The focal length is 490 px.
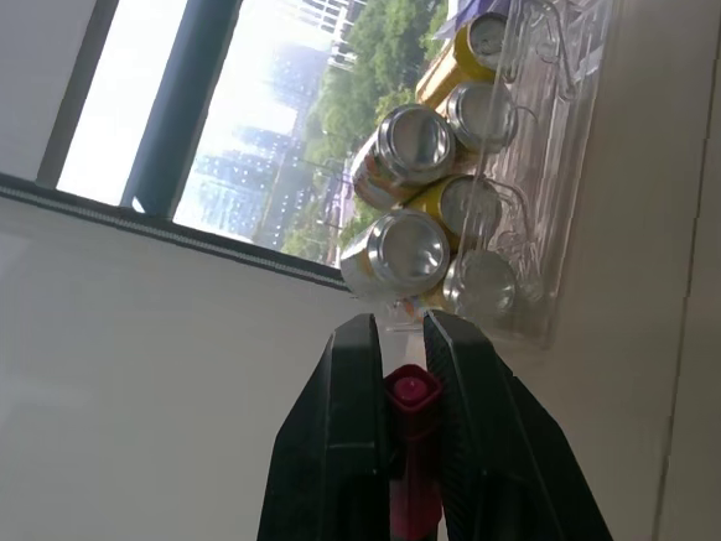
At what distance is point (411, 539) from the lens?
8.6cm

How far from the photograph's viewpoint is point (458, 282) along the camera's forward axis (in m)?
0.316

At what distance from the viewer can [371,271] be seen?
0.339 m

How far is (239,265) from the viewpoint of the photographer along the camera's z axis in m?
0.602

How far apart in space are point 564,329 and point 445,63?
0.695ft

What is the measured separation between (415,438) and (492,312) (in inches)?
10.70

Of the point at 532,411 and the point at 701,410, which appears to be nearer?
the point at 532,411

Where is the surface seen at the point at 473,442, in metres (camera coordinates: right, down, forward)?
(0.014, 0.022, 0.062)

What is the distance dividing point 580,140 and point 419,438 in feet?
1.085

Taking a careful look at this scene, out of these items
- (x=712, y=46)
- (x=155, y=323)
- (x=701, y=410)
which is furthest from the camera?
(x=155, y=323)

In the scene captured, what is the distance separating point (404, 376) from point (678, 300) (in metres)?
0.213

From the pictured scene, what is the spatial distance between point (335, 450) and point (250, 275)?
1.841 ft

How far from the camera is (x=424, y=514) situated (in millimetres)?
84

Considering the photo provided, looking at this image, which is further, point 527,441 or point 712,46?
point 712,46

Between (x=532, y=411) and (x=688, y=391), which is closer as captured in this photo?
(x=532, y=411)

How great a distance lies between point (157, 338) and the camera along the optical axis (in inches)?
22.32

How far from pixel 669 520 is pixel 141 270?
53.4 centimetres

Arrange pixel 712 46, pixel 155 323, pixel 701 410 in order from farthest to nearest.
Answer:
pixel 155 323, pixel 712 46, pixel 701 410

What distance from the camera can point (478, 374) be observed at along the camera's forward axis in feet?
0.236

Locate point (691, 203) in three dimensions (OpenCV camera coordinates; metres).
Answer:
(0.167, -0.034, 0.247)

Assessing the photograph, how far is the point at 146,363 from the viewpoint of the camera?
56.4 centimetres

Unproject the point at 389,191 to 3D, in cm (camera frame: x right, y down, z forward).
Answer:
(2.0, -5.6, 34.8)

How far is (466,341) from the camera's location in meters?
0.079
